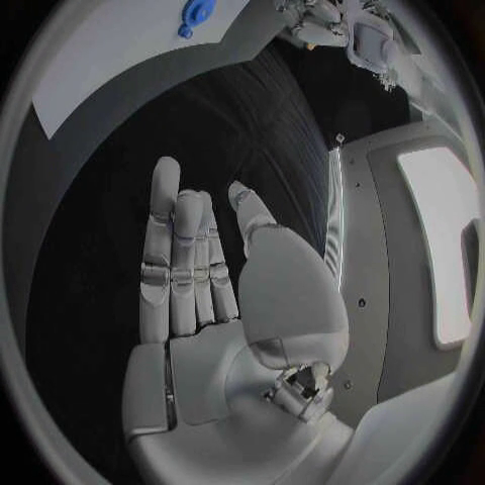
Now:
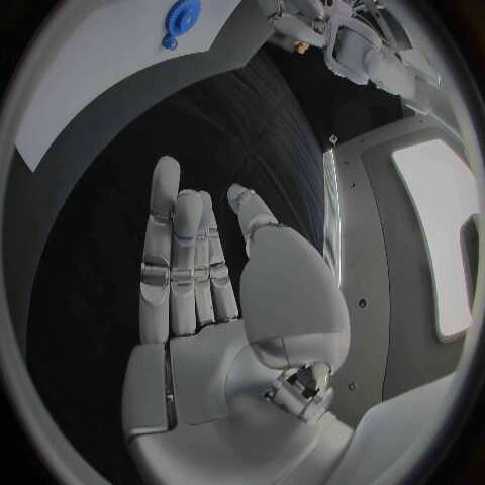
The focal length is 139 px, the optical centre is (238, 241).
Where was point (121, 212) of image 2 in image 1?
[128, 197]
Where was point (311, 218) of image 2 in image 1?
[315, 215]
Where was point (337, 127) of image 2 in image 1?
[344, 127]
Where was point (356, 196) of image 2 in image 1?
[360, 196]
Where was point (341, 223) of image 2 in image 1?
[344, 222]
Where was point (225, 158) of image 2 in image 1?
[232, 149]
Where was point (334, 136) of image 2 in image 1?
[341, 135]
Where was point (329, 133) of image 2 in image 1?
[336, 132]
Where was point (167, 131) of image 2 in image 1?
[175, 120]
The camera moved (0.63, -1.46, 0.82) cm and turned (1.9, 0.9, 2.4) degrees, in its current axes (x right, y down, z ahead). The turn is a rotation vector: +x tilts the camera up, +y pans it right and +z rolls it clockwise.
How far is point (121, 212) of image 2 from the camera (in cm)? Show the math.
Match in image 1: (128, 197)
Lens distortion: too large to triangulate
Depth ≈ 35.4 cm
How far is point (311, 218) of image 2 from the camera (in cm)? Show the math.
Match in image 1: (315, 215)
Lens distortion: too large to triangulate
Depth ≈ 136.4 cm
